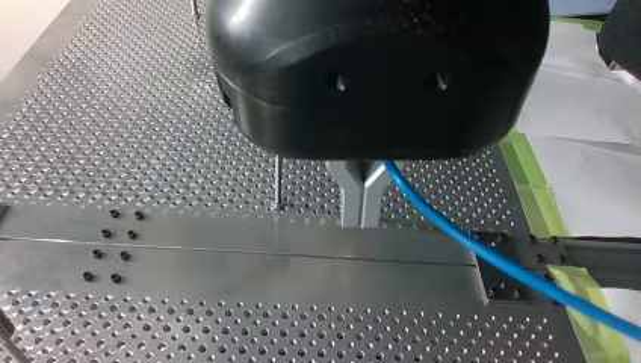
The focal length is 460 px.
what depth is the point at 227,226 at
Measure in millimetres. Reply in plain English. 571 millimetres.
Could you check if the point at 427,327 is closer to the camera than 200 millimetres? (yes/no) no
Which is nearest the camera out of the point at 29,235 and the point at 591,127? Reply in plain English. The point at 29,235 is closer.
